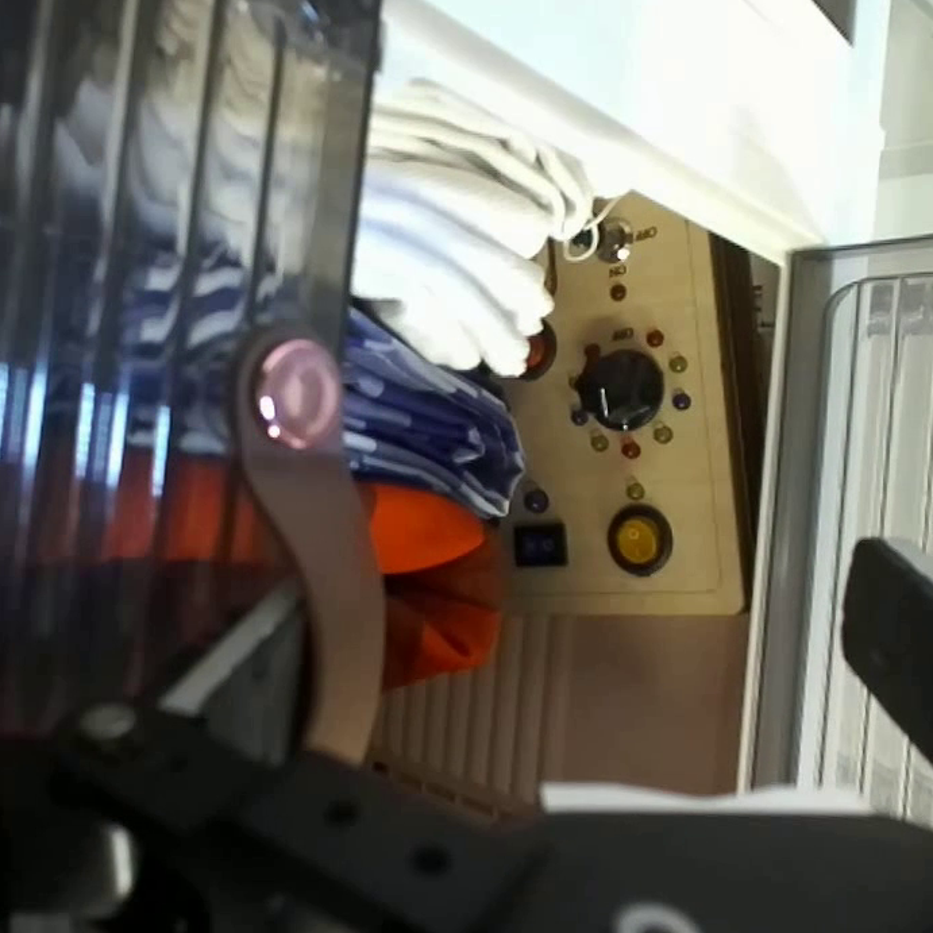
- width across the dark knob @ [619, 386]: 2.8 cm.
